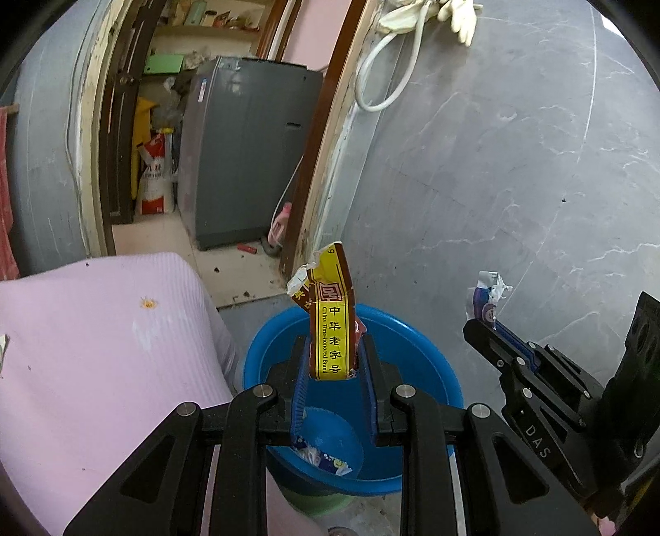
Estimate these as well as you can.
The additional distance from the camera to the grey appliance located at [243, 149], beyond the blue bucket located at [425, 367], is 53.7 cm.
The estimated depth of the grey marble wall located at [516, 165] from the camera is 41.0 cm.
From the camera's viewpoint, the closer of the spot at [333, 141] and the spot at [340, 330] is the spot at [340, 330].
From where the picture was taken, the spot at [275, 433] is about 6.5 cm away.
